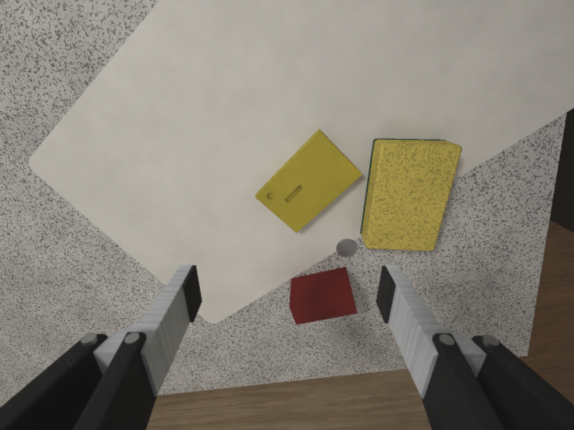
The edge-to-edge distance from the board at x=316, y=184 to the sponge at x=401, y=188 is 0.3 inches.
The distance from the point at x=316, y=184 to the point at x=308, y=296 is 4.8 inches.
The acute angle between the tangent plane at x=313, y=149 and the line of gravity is 90 degrees.
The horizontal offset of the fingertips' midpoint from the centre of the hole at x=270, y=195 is 1.1 inches.
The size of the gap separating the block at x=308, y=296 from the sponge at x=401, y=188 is 1.8 inches.
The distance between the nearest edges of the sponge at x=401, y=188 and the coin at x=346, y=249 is 0.5 inches.
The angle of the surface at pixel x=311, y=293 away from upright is 0 degrees.
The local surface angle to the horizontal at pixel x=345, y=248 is 0 degrees.
